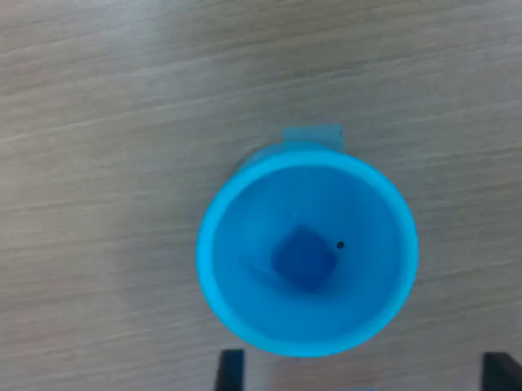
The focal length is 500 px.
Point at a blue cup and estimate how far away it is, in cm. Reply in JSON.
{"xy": [307, 250], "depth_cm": 29.8}
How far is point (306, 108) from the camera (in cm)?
27.7
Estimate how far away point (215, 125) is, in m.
0.279
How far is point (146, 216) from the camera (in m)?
0.294
